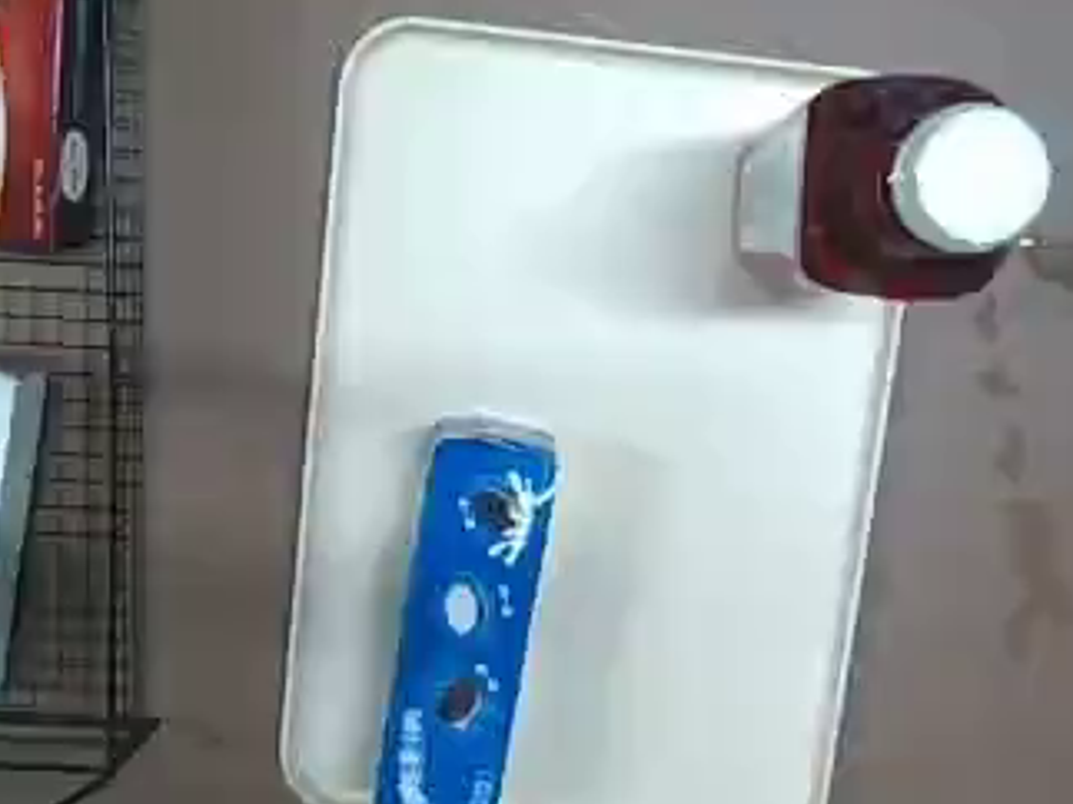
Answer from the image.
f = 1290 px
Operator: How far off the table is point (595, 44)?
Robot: ~0.0 cm
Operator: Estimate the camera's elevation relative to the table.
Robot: ~60.3 cm
